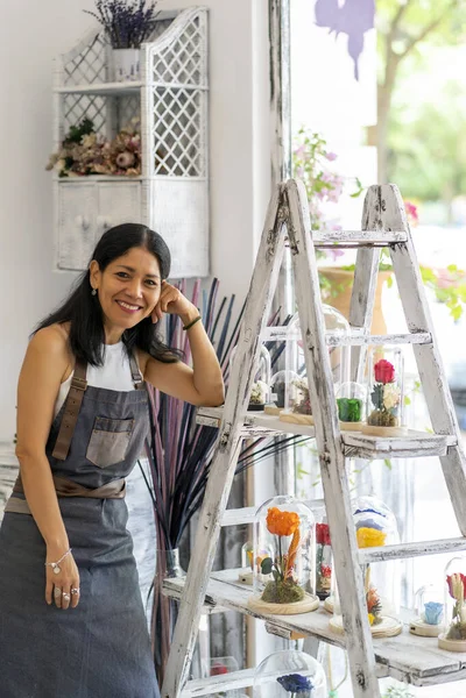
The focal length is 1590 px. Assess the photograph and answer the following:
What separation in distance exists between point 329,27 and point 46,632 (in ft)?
7.10

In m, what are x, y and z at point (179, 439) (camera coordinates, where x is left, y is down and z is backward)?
(0.16, 0.27, -4.75)

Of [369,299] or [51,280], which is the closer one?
[369,299]

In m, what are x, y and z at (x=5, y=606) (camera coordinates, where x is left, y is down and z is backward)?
(0.53, 0.60, -3.69)

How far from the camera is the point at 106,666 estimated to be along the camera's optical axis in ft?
12.4

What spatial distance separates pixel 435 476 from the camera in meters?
4.58

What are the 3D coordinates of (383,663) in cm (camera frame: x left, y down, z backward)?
(-29, 61, -305)

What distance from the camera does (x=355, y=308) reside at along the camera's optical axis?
12.5 feet

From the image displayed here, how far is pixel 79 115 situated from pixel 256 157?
0.85m

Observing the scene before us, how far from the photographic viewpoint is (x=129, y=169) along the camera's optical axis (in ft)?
16.6

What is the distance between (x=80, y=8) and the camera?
225 inches

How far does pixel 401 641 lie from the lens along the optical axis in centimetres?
323

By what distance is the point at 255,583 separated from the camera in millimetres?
3665

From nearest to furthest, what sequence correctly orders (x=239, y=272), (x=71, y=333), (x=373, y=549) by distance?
(x=373, y=549), (x=71, y=333), (x=239, y=272)

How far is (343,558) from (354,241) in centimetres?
68

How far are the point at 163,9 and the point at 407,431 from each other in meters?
2.62

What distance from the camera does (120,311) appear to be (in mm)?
3713

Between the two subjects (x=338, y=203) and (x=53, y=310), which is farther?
(x=53, y=310)

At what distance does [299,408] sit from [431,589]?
0.51 metres

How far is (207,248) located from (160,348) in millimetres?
1306

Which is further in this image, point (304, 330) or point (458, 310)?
point (458, 310)

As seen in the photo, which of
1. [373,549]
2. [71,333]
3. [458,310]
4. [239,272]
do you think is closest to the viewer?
[373,549]

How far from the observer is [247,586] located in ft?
12.6
